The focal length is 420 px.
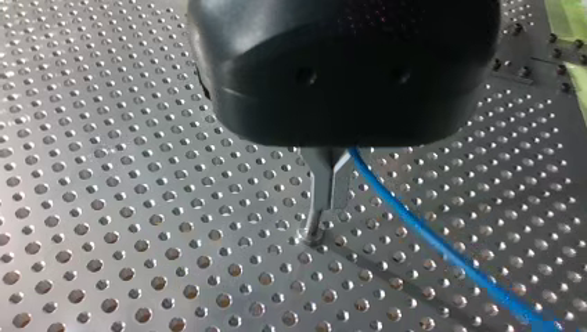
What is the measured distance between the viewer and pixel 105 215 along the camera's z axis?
275 millimetres

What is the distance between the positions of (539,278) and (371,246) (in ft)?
0.372

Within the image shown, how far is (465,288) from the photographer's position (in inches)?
10.70

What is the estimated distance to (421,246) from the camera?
287mm

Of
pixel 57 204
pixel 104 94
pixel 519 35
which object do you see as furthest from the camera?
pixel 519 35

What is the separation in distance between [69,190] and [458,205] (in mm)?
274

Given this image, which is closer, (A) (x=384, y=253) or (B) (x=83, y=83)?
(A) (x=384, y=253)

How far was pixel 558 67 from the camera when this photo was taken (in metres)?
0.437

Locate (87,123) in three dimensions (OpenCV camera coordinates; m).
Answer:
(-0.159, -0.042, 0.320)

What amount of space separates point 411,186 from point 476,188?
0.170ft

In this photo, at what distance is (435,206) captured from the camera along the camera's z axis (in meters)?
0.309

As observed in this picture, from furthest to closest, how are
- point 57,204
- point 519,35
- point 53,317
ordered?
1. point 519,35
2. point 57,204
3. point 53,317

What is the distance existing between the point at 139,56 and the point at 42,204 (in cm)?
16.2

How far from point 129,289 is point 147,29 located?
260mm

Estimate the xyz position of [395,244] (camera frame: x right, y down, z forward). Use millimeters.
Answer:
(66, 44, 286)

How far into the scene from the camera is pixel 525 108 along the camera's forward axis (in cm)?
39.2

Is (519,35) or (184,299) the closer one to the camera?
(184,299)

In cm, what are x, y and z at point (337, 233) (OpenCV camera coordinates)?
(2.6, 3.7, 28.6)

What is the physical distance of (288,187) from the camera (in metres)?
0.305

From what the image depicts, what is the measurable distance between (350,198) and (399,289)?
0.246 ft

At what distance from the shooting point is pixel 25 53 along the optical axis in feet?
1.179

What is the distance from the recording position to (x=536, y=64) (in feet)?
1.436
